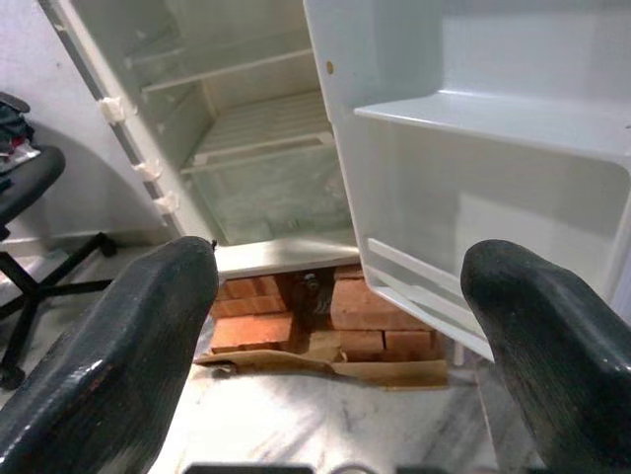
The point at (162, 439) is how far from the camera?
7.5 cm or so.

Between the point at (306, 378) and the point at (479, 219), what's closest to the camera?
The closer one is the point at (479, 219).

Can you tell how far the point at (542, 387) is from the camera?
Roughly 7.1 cm from the viewpoint.

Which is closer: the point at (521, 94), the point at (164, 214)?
The point at (521, 94) is nearer.

